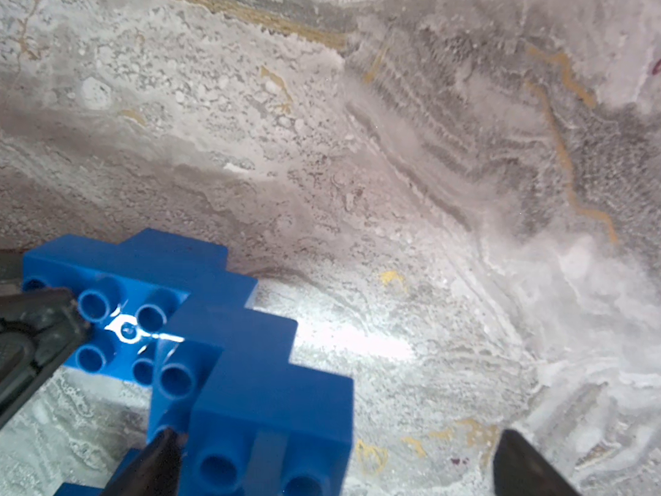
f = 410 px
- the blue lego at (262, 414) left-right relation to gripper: Left.
